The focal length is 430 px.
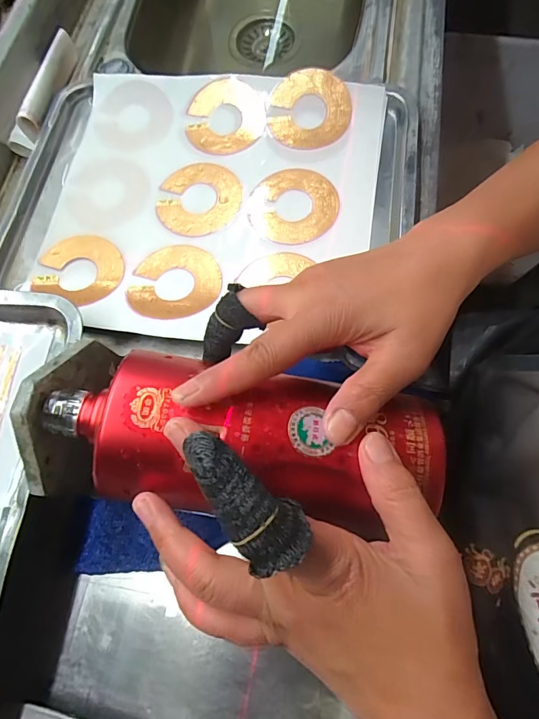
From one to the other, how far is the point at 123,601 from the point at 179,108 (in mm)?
463

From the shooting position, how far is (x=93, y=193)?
429 mm

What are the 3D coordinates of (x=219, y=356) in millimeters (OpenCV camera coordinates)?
(-31, -3, 264)

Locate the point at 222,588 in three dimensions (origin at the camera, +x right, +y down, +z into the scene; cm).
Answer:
(-2.0, 9.8, 19.2)

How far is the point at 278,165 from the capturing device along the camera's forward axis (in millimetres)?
421

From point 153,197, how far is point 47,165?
0.416 ft

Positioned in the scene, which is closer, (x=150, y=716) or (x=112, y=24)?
(x=150, y=716)

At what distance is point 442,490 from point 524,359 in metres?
0.081

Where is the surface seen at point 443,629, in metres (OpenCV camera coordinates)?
(0.070, 0.108, 0.180)

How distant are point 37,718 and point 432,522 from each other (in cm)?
27.6

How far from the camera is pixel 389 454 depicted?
0.683 ft

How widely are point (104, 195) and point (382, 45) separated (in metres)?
0.338

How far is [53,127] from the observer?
466mm

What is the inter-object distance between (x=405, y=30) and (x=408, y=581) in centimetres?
54.6

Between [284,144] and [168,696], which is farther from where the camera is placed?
[284,144]

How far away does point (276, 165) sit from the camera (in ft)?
1.382

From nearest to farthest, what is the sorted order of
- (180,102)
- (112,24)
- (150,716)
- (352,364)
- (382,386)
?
1. (382,386)
2. (352,364)
3. (150,716)
4. (180,102)
5. (112,24)

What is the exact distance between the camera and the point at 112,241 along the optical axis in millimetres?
409

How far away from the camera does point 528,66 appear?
101.8 cm

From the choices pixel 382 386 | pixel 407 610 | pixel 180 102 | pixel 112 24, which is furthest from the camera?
pixel 112 24

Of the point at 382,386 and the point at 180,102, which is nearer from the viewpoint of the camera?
the point at 382,386

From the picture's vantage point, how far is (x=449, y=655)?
0.178 m

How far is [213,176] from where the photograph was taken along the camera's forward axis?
1.389 ft
